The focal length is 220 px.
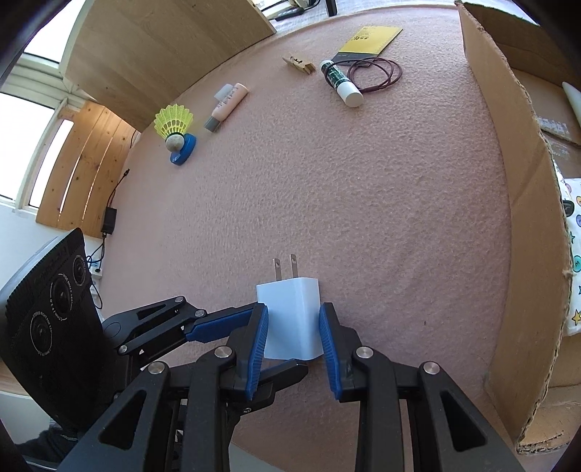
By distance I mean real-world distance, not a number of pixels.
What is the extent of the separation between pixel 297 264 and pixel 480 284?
0.12m

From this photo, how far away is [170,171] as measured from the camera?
29.8cm

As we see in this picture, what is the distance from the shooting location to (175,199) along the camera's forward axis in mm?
264

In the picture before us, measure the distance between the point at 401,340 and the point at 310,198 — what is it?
0.356ft

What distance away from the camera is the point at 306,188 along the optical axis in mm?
156

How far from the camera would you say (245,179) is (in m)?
0.19

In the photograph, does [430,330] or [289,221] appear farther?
[289,221]

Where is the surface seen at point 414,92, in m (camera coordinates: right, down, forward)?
(0.094, -0.122, 0.120)

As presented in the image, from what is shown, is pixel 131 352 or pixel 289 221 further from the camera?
pixel 289 221

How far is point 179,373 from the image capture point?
6.8 cm

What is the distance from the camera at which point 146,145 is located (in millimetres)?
444

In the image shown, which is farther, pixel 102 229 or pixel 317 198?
pixel 102 229

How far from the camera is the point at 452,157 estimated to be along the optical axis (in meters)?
0.10

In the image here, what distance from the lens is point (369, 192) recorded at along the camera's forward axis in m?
0.13

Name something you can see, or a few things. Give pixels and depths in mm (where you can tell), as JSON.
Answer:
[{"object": "cardboard box", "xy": [522, 218]}, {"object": "charger", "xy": [290, 312], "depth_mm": 120}]

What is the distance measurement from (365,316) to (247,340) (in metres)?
0.07

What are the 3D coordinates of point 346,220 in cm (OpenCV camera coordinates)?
(3.4, -2.0, 13.6)

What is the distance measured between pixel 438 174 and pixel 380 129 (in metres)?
0.05
